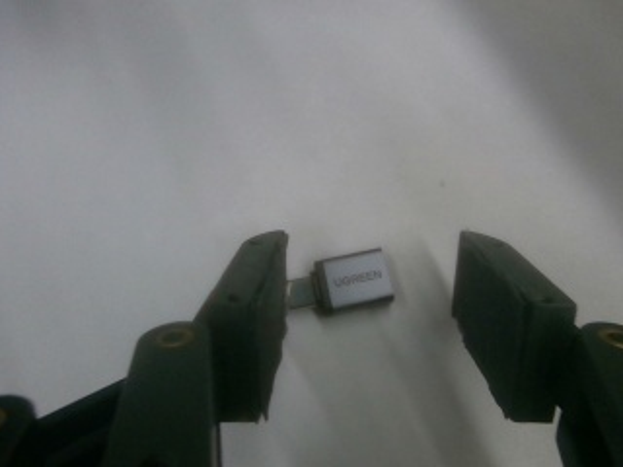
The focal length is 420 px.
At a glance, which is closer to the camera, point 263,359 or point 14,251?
point 263,359

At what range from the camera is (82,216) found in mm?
125

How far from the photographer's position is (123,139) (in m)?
0.13

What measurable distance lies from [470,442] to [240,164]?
9.8cm

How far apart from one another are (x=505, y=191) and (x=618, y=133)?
4.4 centimetres

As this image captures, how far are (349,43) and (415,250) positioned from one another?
0.243 feet

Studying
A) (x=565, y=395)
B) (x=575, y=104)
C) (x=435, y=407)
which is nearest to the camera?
(x=565, y=395)

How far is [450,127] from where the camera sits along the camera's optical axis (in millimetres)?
130

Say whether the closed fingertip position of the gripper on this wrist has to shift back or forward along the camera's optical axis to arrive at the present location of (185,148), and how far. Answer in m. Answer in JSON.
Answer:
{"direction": "forward", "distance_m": 0.019}

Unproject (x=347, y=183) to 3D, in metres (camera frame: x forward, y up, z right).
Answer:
(0.125, 0.015, 0.011)

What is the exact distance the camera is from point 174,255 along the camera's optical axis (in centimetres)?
12.0

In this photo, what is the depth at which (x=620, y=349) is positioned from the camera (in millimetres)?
61

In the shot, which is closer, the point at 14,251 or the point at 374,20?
the point at 14,251

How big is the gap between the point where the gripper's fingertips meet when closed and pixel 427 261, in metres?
0.02

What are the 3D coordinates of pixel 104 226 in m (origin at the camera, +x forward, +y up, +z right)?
(0.124, 0.002, -0.059)

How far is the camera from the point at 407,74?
0.14m

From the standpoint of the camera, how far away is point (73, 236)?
4.84 inches

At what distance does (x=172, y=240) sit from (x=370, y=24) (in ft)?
0.32

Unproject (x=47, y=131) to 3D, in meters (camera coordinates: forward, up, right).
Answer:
(0.134, 0.031, -0.081)

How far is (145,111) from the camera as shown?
5.32 inches

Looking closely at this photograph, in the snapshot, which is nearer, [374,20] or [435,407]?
[435,407]

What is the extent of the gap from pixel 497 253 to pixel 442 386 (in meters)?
0.04

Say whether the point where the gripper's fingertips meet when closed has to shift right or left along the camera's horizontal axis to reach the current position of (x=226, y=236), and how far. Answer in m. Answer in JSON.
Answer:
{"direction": "left", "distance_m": 0.039}

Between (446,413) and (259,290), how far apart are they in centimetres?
6.5

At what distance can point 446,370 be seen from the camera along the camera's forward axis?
10.8 centimetres

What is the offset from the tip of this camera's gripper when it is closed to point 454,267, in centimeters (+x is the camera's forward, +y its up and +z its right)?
(0.5, -0.3, 2.5)

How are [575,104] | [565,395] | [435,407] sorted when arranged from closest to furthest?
[565,395]
[435,407]
[575,104]
